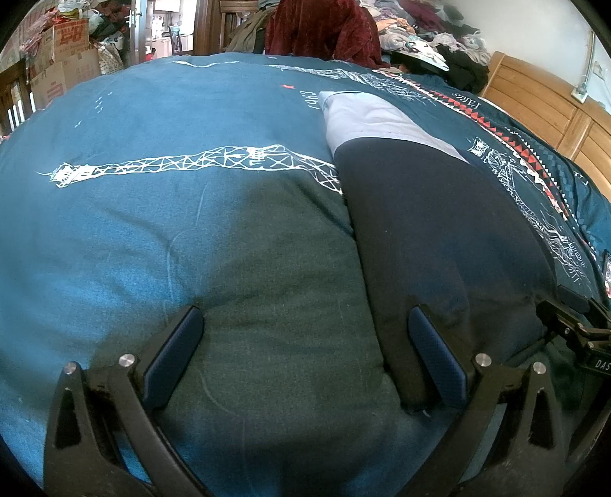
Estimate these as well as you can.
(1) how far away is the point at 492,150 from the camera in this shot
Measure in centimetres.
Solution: The depth is 32.9 centimetres.
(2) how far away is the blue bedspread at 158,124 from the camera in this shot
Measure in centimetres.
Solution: The depth is 20.8 centimetres.
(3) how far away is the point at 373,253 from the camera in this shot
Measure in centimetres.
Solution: The depth is 13.4 centimetres.
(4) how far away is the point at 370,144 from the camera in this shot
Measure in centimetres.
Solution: The depth is 18.6 centimetres.
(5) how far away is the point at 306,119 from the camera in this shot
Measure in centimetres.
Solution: The depth is 25.5 centimetres.
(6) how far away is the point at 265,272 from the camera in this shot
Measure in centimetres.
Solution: The depth is 12.0 centimetres.
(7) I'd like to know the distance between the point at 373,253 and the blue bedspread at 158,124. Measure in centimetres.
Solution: Looks like 26.3 centimetres.
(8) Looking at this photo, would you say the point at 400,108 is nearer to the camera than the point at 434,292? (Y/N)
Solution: N
